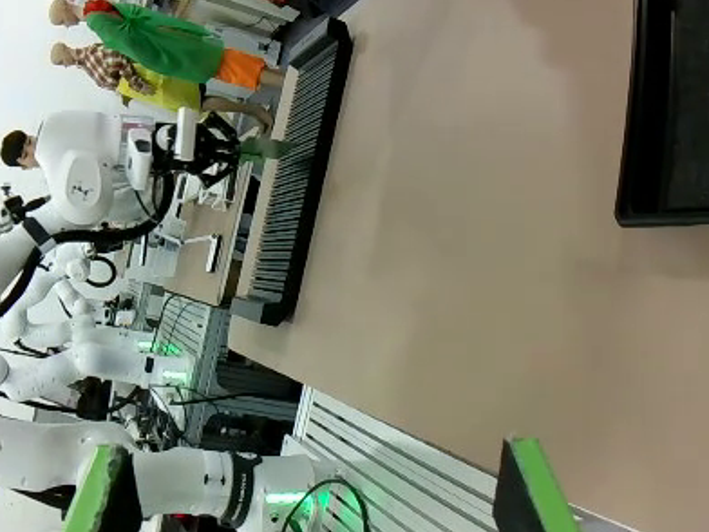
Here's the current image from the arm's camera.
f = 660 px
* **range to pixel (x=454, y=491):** 75.5 centimeters.
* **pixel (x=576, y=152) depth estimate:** 48.8 centimeters.
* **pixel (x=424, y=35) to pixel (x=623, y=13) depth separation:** 31.1 centimeters.
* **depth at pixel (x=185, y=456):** 99.5 centimeters.
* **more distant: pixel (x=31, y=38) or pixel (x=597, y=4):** Pixel (x=31, y=38).
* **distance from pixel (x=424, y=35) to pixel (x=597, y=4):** 31.3 centimeters.
